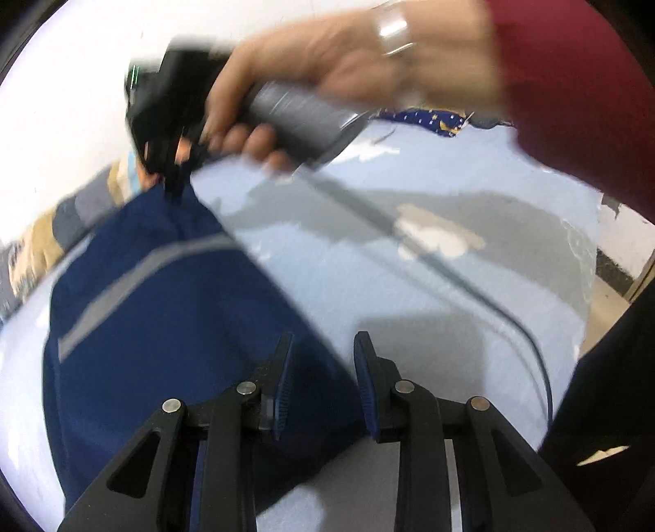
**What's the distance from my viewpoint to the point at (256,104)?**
approx. 10 cm

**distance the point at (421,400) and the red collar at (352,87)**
I don't see a red collar.

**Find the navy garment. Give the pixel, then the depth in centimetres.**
(164,327), 14 cm

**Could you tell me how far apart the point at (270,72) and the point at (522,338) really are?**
approx. 22 cm

